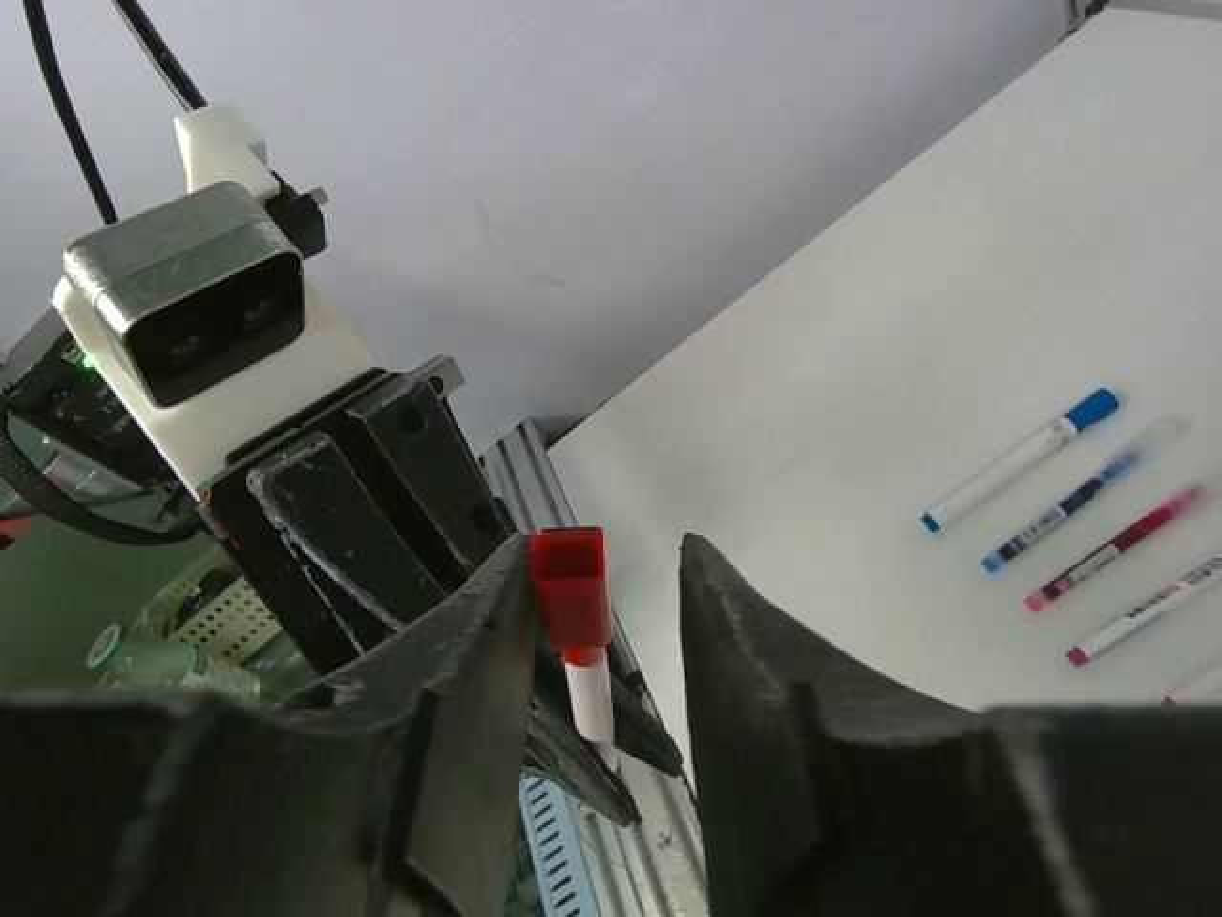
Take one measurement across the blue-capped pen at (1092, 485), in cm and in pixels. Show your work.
Real size: about 14.9 cm
Edge pixels: (984, 567), (1179, 420)
Apparent size = sqrt((1179 - 984)^2 + (567 - 420)^2) = 244 px
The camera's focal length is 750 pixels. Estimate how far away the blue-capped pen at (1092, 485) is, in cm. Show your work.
Distance from the camera = focal length * real size / apparent size = 750 * 14.9 / 244 = 45.8 cm
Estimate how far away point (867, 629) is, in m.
0.492
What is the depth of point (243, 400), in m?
0.191
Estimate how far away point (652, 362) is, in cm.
86.4
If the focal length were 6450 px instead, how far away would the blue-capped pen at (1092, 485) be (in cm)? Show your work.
Distance from the camera = focal length * real size / apparent size = 6450 * 14.9 / 244 = 393.9 cm
